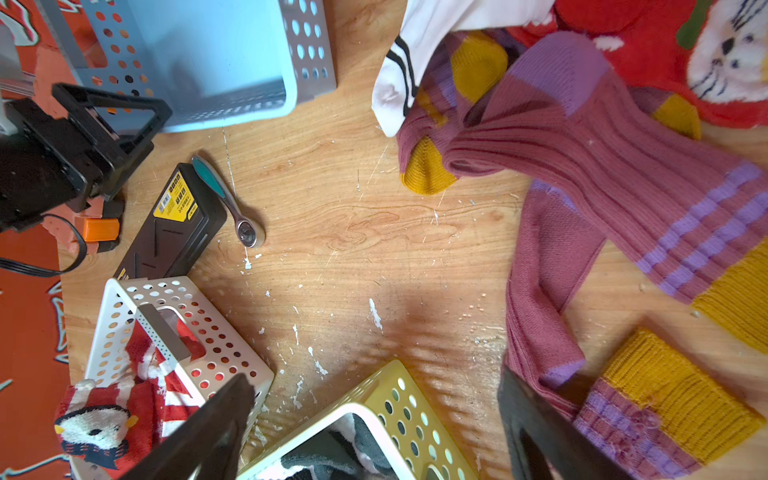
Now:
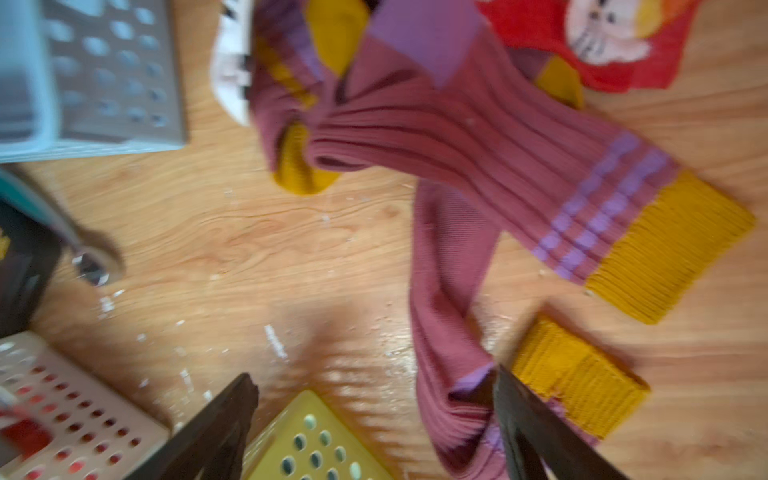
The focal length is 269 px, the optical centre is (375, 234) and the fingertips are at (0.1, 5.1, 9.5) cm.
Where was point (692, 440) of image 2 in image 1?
out of view
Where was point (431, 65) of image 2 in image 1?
[563, 98]
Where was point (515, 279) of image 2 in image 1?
[614, 290]
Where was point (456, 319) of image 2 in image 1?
[552, 312]
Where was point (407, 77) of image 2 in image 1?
[540, 106]
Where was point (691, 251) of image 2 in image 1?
out of view
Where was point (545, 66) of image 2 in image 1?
[663, 102]
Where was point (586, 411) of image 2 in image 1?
[685, 430]
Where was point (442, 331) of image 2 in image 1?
[538, 320]
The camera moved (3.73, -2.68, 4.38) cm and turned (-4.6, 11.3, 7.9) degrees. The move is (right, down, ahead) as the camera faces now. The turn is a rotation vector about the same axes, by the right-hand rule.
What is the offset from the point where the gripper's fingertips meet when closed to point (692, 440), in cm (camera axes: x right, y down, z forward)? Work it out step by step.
In image 1: out of view, so can't triangulate
Estimated depth ≈ 16.0 cm
Right of the camera ≈ 18.8 cm
Down from the camera ≈ 11.4 cm
From the fingertips = (right, down, depth) − fingertips = (18.8, 11.4, 16.0) − (0.1, 5.1, 9.5) = (18.7, 6.3, 6.5) cm
Between the fingers? no
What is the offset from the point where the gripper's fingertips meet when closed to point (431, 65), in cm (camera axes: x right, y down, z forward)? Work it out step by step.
In image 1: (563, 98)
Lens distortion: small
Corrected for the turn = (563, 98) rotated by (4.6, -11.3, -7.9) degrees = (480, 65)
Parallax in x = 480 − 431 = 49 px
Pixels from centre = 480 − 375 = 105 px
Depth = (focal length × move right − pixels from centre × move ahead) / parallax = (269 × 3.73 − 105 × 4.38) / 49 = (1003.37 − 459.9) / 49 = 543.47 / 49 = 11.1 cm
Right of the camera ≈ 2.3 cm
Down from the camera ≈ -6.5 cm
From the fingertips = (right, down, depth) − fingertips = (2.3, -6.5, 11.1) − (0.1, 5.1, 9.5) = (2.2, -11.6, 1.6) cm
Between the fingers? no
